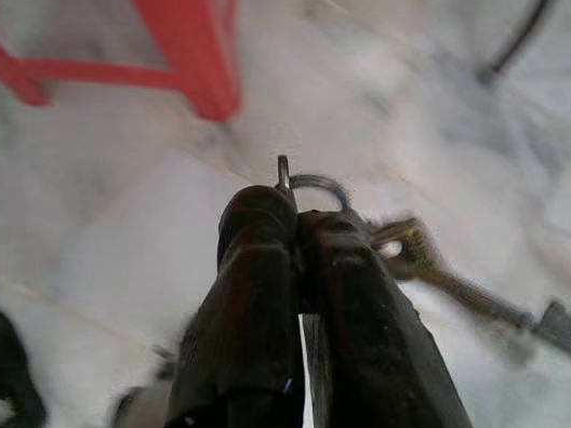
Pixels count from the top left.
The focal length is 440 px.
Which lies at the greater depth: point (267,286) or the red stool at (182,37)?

red stool at (182,37)

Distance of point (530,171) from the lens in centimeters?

68.7

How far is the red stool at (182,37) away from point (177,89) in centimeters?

14.1

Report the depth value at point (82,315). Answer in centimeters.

61.3

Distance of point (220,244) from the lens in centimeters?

8.6

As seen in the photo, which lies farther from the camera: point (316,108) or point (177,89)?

point (316,108)

